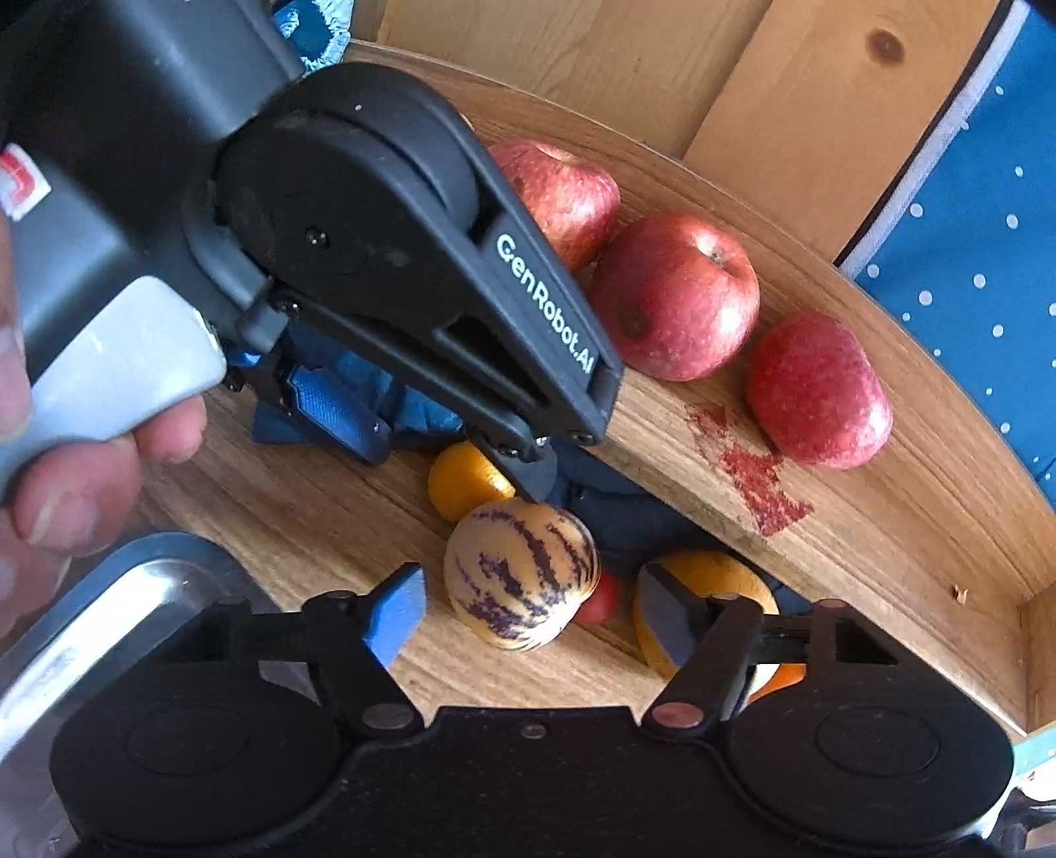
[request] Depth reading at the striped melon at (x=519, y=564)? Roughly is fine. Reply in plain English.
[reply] Around 6 inches.
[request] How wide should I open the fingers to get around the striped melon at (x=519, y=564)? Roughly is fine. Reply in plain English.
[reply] Roughly 2 inches.
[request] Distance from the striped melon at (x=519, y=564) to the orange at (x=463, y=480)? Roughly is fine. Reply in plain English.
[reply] Best guess: 2 inches.
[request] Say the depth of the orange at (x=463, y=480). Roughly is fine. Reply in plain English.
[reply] The depth is 7 inches.
